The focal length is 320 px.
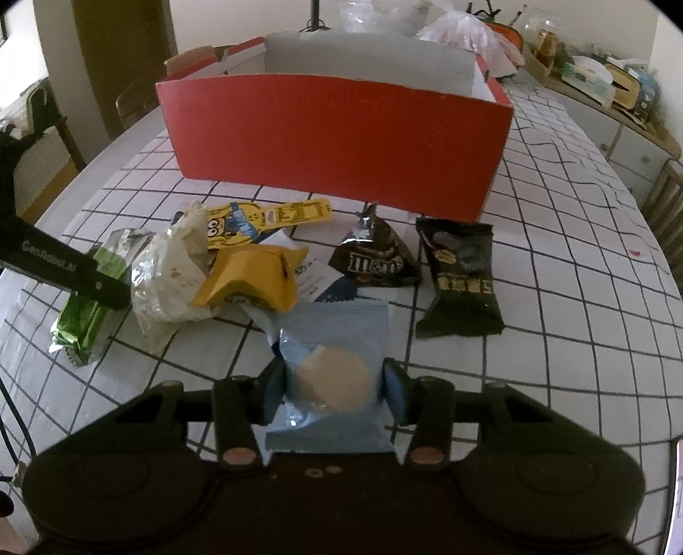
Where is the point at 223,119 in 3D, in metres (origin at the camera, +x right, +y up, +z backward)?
(-0.090, 0.135, -0.215)

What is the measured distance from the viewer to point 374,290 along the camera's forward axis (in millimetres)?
203

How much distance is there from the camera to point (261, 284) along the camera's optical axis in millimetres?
148

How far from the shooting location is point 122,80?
59.76 inches

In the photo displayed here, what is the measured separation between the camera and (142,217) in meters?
0.253

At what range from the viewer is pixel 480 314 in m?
0.172

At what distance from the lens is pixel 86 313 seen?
154mm

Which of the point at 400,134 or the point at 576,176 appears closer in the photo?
the point at 400,134

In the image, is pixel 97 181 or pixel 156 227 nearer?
pixel 156 227

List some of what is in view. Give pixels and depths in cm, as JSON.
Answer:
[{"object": "light blue packet", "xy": [337, 333], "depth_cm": 13.7}, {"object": "open red box", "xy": [342, 141], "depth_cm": 20.9}, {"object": "yellow packet", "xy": [252, 278], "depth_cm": 15.0}, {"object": "white crinkled bag", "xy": [171, 278], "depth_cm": 15.7}, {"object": "black packet", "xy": [463, 282], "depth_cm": 17.4}, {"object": "green packet", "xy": [86, 325], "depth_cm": 15.1}]

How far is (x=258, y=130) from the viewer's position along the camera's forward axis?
0.218m

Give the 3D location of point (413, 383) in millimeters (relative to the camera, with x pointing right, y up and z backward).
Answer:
(25, -31, -100)

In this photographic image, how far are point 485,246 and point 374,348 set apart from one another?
113mm

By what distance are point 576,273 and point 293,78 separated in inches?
10.42

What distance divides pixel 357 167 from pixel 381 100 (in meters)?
0.061

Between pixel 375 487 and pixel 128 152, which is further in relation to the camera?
pixel 128 152

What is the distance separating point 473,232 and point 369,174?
0.290ft

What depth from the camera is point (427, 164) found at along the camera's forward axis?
205 millimetres
